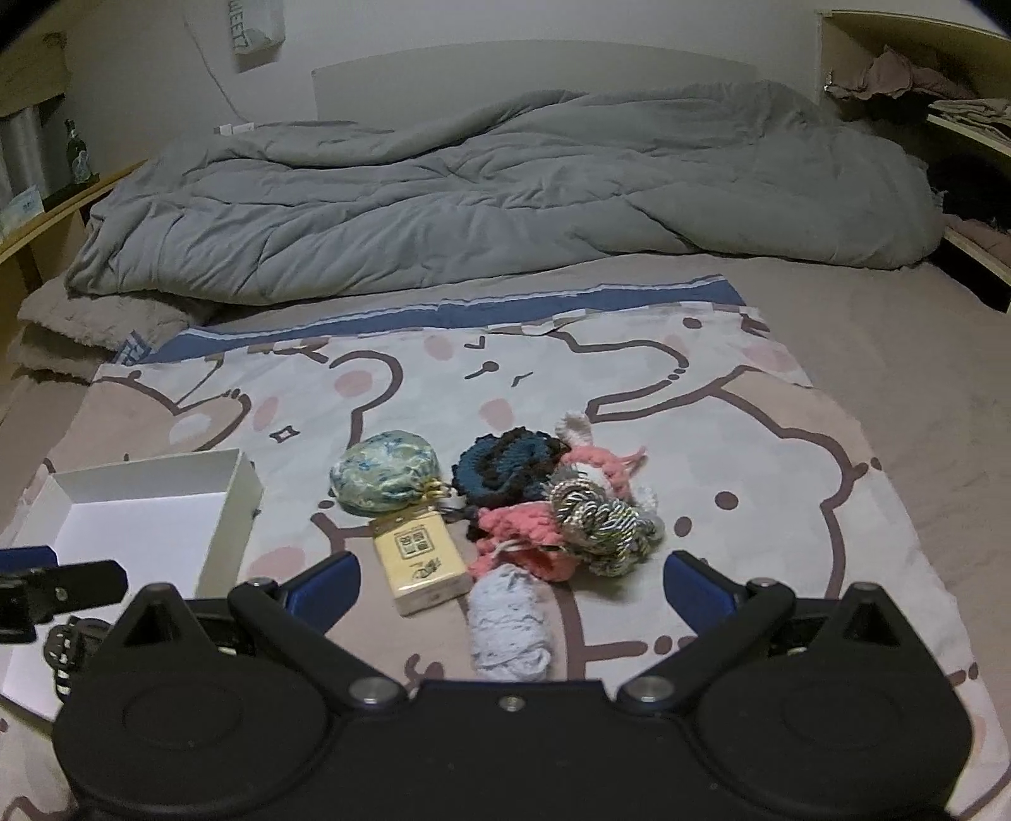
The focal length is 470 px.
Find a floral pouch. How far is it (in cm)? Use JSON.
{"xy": [384, 471], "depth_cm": 35.7}
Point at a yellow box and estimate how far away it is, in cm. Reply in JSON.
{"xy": [420, 561], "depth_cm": 29.9}
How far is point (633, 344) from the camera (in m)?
0.49
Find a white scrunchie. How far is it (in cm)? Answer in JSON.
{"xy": [507, 625], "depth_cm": 25.1}
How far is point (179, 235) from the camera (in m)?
0.57
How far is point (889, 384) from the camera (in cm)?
43.9
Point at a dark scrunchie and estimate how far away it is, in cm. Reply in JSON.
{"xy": [505, 467], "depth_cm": 32.7}
